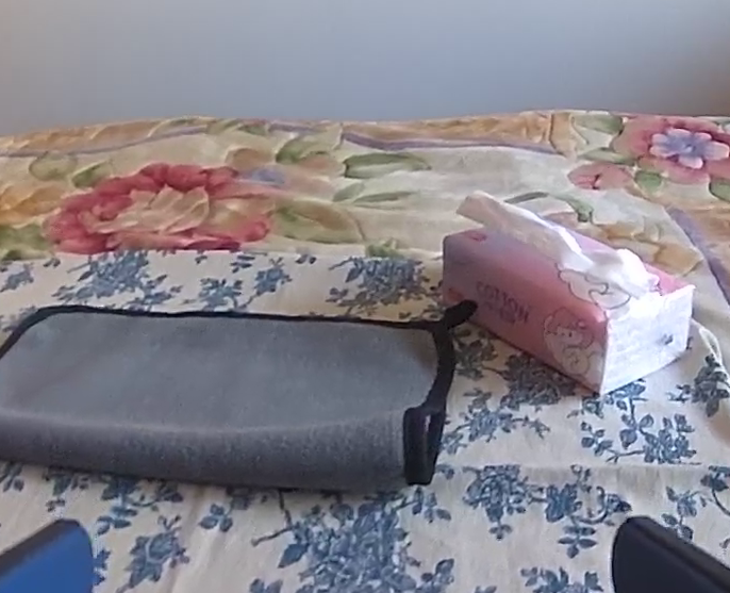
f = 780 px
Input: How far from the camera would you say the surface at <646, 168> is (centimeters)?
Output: 87.2
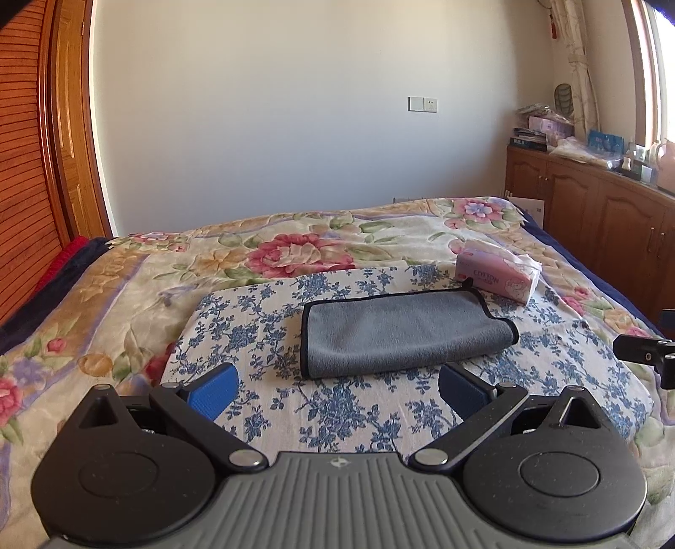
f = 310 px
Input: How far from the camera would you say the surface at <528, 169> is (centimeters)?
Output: 144.2
